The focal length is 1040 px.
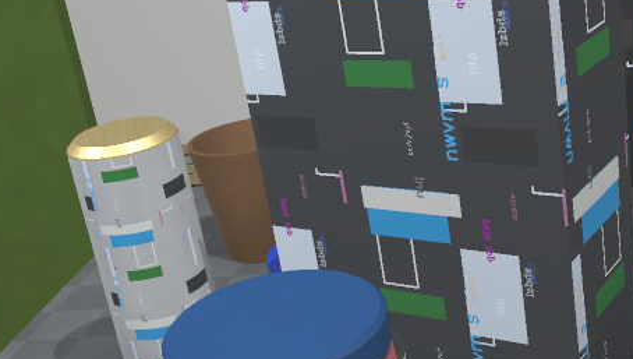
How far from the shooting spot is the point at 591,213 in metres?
0.396

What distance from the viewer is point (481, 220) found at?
401 mm

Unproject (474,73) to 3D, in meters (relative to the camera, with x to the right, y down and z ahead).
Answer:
(0.058, -0.039, 0.379)

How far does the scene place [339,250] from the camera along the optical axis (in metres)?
0.452

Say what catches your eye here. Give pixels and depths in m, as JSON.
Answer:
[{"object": "box", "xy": [460, 168], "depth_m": 0.398}, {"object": "can", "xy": [141, 233], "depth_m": 0.502}]

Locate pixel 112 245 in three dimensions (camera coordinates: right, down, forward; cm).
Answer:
(-9.7, 3.1, 50.6)

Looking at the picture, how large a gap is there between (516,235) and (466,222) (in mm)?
22

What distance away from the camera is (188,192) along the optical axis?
51.8cm

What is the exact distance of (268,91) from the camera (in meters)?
0.442

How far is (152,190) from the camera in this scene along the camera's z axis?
0.498 meters

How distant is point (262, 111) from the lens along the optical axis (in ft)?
1.469

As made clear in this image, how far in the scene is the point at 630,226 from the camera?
1.420ft
